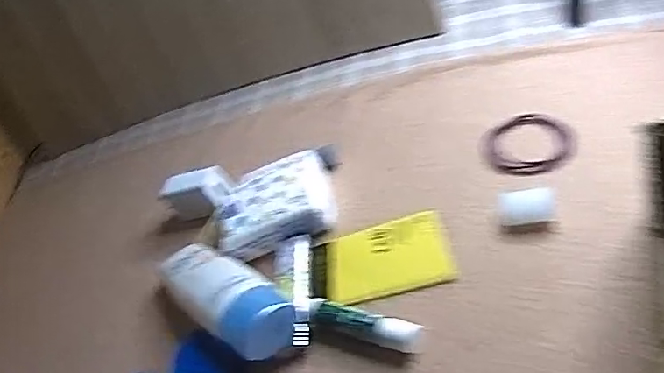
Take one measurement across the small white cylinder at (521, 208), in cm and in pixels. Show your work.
Real size ≈ 3.4 cm
Endpoints: (498, 211), (554, 204)
Apparent size = √((554 − 498)² + (211 − 204)²) = 56 px
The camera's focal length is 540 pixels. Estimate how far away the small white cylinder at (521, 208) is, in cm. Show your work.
Depth = focal length × real size / apparent size = 540 × 3.4 / 56 = 32.8 cm
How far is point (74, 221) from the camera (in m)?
0.502
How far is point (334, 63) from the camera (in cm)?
48.4
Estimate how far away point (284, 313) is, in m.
0.306
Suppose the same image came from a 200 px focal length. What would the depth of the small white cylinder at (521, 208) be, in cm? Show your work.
Depth = focal length × real size / apparent size = 200 × 3.4 / 56 = 12.1 cm
